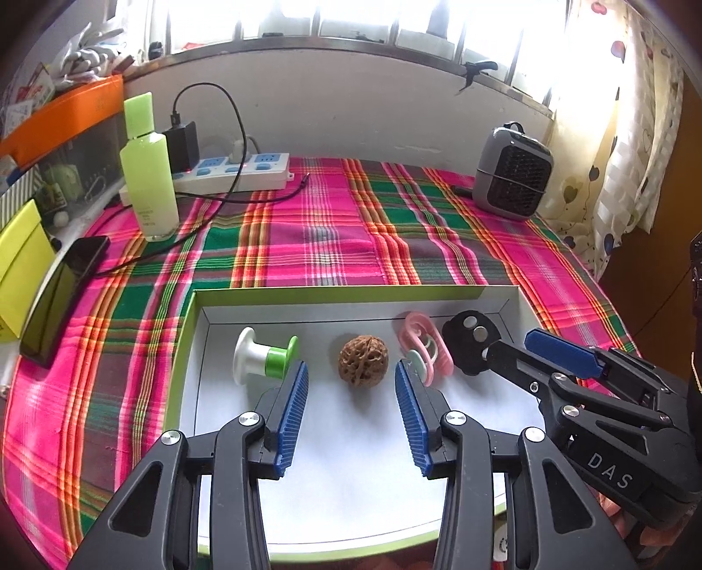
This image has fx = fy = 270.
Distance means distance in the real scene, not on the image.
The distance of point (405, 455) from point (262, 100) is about 54 cm.
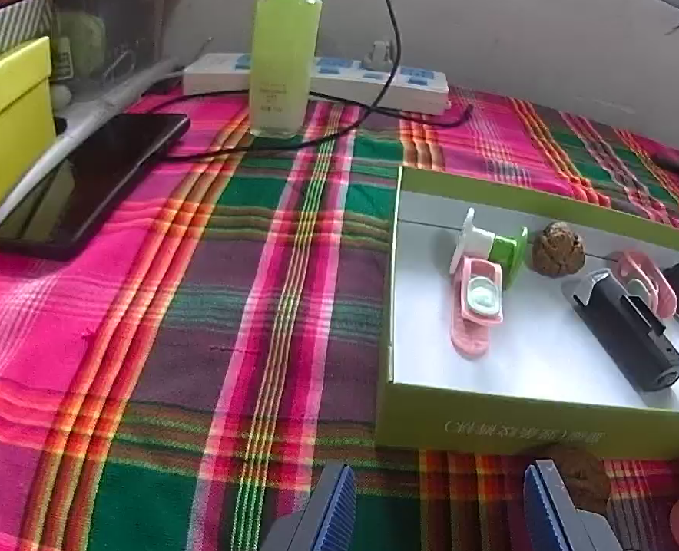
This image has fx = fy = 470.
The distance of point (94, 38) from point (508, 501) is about 54 cm.
